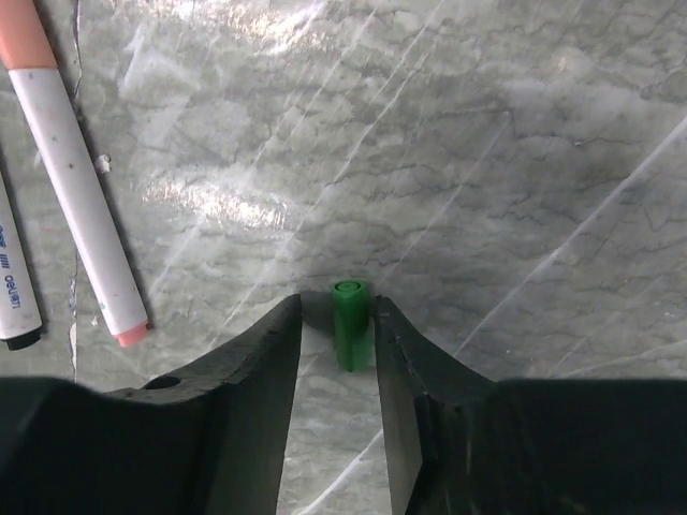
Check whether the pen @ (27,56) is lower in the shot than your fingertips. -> No
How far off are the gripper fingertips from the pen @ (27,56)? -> Roughly 0.119 m
